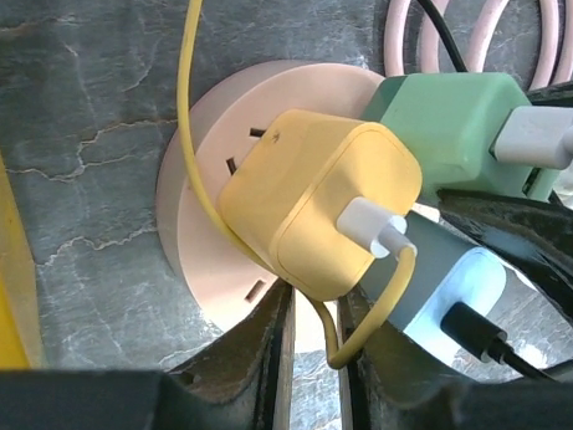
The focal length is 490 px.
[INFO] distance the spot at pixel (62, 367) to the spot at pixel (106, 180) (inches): 2.6
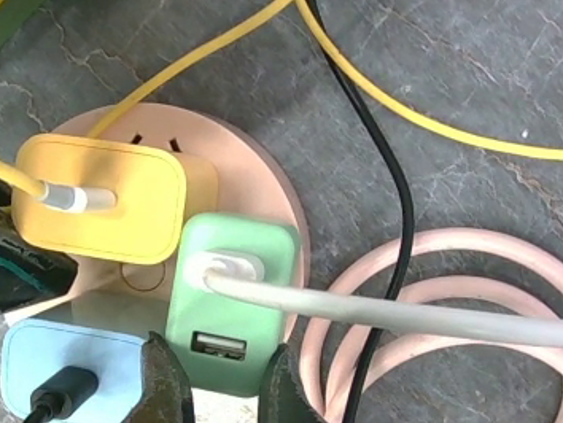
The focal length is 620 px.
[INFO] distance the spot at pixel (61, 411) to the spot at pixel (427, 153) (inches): 5.4
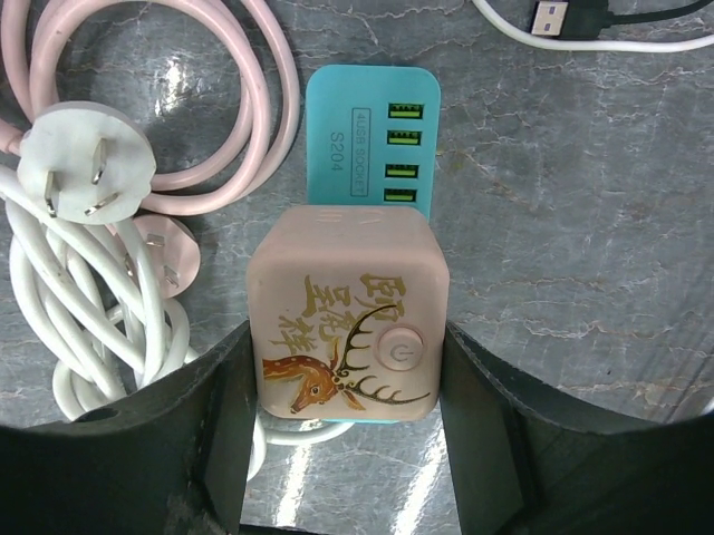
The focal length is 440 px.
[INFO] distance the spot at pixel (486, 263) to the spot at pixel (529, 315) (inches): 1.7
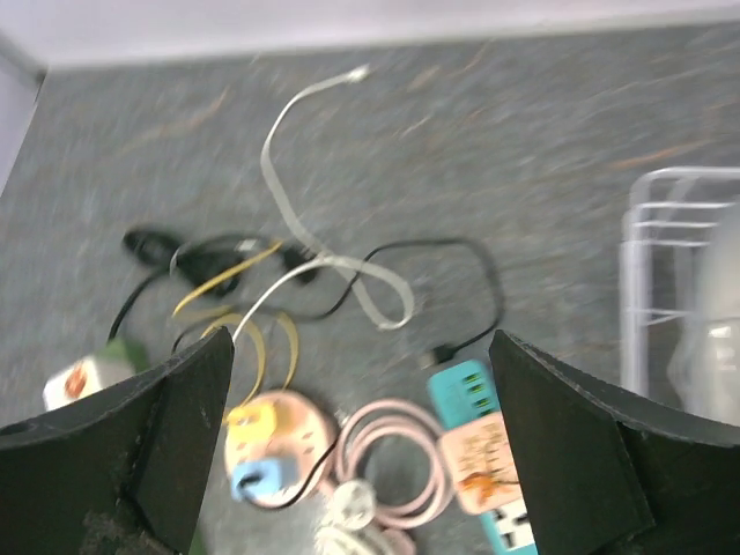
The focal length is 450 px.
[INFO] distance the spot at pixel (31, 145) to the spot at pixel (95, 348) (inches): 14.4
